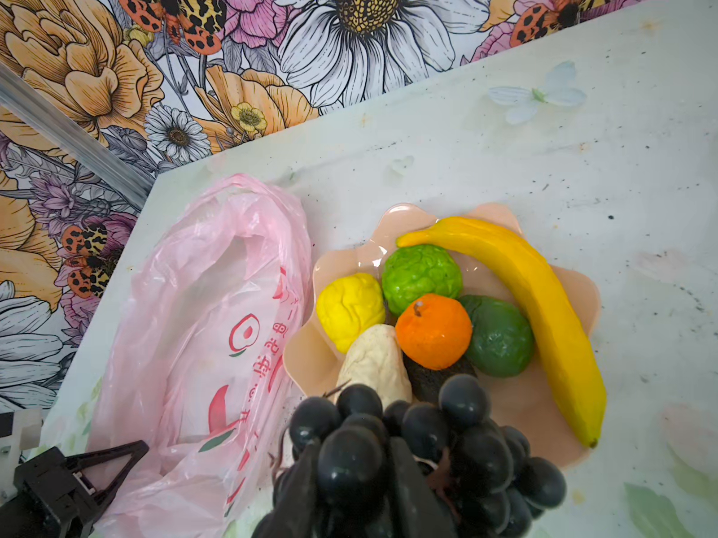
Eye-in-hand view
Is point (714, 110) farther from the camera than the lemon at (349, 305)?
yes
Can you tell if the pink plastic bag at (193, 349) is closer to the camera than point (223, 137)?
yes
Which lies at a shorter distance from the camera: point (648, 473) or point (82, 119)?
point (648, 473)
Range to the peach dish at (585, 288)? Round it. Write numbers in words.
twenty-two centimetres
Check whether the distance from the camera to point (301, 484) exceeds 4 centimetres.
yes
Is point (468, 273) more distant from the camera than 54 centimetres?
no
